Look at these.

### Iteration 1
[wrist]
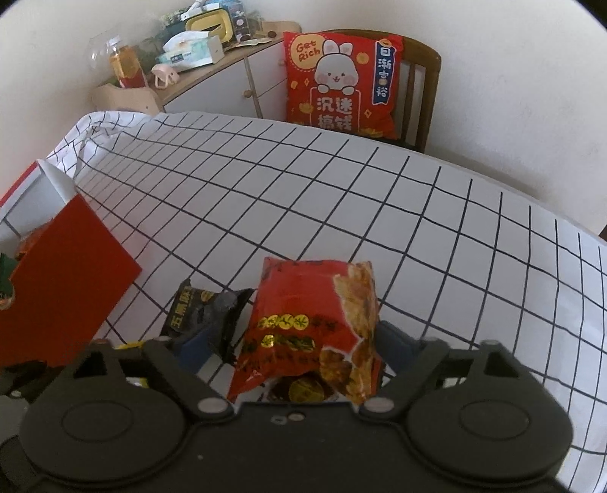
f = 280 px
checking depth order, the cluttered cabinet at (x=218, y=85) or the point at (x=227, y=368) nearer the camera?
the point at (x=227, y=368)
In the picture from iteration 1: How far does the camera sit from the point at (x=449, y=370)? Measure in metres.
0.074 meters
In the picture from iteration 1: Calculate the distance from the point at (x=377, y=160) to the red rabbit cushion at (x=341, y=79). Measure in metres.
0.554 meters

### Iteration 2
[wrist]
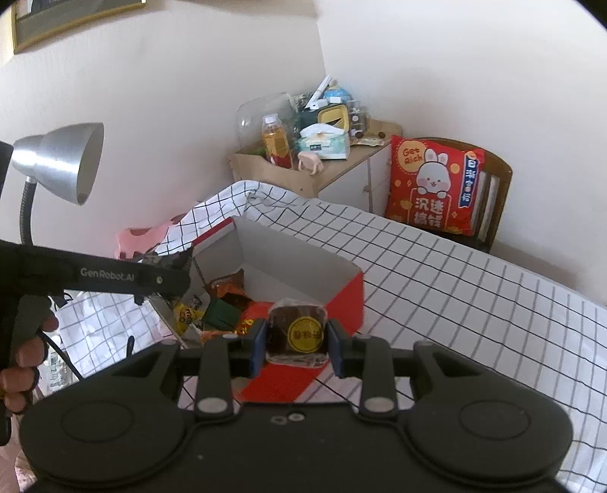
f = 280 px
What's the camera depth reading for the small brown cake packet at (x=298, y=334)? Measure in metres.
0.121 meters

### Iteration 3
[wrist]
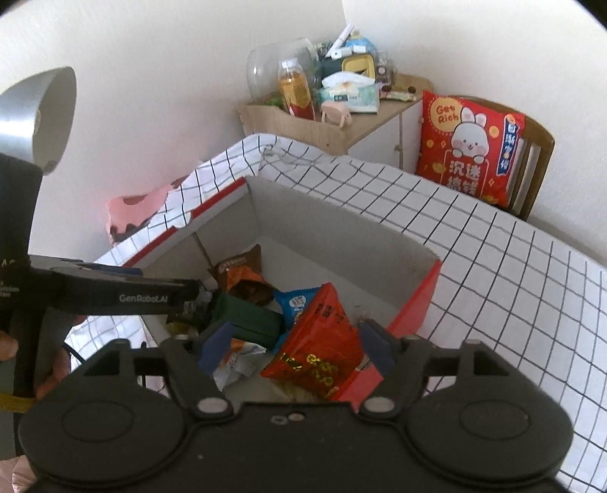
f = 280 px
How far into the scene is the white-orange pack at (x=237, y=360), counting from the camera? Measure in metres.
0.266 meters

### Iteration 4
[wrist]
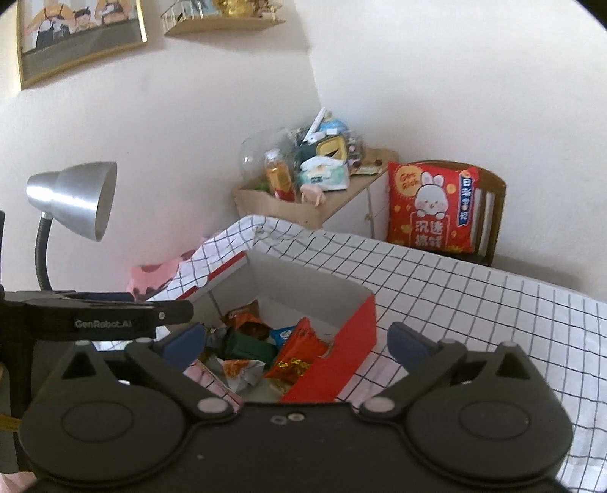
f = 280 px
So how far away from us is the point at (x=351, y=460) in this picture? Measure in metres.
0.041 meters
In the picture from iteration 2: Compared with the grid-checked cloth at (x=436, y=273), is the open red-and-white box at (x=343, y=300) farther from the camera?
no
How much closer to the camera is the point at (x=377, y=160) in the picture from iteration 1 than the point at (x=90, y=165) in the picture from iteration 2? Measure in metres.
0.067 meters
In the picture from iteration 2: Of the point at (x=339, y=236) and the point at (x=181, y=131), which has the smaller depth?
the point at (x=339, y=236)
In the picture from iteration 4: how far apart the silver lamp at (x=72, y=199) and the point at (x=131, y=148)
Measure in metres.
0.392 meters
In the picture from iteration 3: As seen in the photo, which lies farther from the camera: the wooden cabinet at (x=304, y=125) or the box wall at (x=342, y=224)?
the wooden cabinet
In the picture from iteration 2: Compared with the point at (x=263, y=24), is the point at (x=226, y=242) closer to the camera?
yes
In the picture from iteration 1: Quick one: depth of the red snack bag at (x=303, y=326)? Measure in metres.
0.134 meters
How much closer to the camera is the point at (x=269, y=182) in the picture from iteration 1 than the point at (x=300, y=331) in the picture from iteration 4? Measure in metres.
0.086 meters
